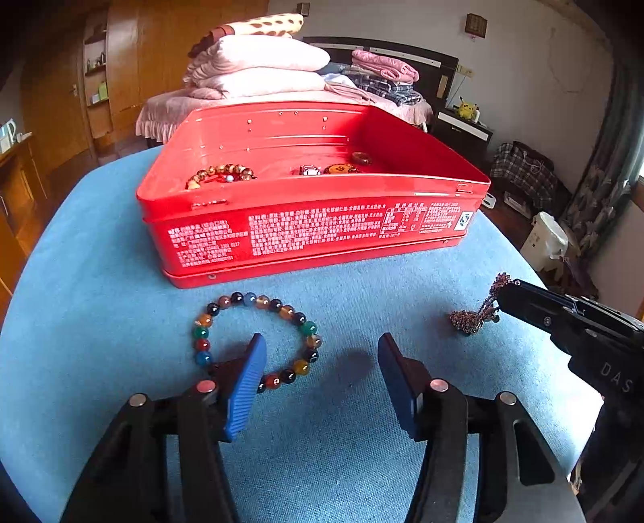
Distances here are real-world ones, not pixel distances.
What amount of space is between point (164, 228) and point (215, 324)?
6.1cm

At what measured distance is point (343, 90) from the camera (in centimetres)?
112.8

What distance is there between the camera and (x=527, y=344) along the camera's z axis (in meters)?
0.139

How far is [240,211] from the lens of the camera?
116mm

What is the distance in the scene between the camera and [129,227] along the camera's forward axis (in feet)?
0.580

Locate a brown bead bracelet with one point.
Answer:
(221, 175)

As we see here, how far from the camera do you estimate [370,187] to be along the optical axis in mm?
128

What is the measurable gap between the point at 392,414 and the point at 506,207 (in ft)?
6.705

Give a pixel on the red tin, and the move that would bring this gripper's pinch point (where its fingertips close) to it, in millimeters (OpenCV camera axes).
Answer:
(314, 229), offset (-4, -60, 10)

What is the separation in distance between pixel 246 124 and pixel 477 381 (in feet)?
1.159

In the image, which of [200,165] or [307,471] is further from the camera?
[200,165]

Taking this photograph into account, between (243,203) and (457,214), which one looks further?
(457,214)

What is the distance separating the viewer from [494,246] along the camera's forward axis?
0.216m

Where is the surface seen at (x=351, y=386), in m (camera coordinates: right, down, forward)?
(0.015, 0.057, 0.117)

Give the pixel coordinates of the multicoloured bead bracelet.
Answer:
(287, 312)

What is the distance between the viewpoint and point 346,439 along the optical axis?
9.8cm

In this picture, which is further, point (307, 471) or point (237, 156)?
point (237, 156)

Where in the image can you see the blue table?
(101, 306)

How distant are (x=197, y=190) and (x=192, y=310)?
7.2 centimetres

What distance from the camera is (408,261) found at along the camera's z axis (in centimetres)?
18.1

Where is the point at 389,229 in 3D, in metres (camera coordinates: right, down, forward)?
(0.044, -0.030, 0.159)
